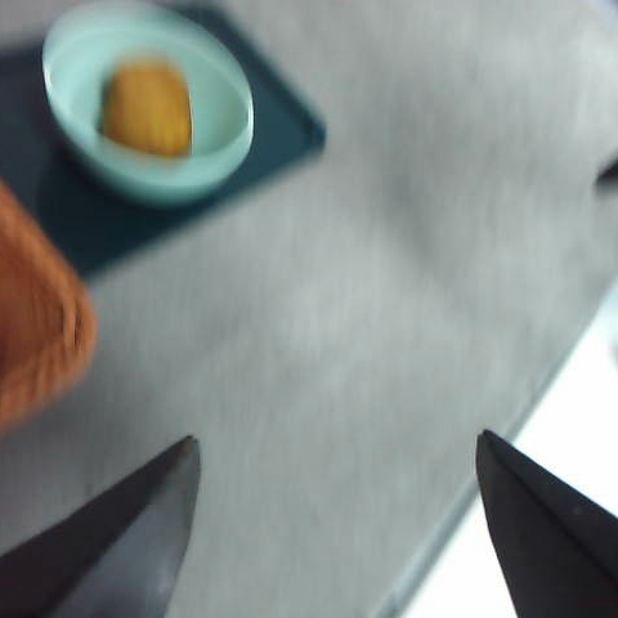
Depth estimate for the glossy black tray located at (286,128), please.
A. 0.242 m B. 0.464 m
B
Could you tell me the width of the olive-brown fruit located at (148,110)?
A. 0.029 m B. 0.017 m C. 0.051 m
C
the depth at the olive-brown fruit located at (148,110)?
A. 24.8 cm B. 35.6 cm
B
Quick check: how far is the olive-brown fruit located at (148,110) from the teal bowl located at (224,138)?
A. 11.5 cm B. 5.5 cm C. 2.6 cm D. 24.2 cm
B
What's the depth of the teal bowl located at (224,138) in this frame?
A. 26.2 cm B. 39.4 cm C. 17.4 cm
B
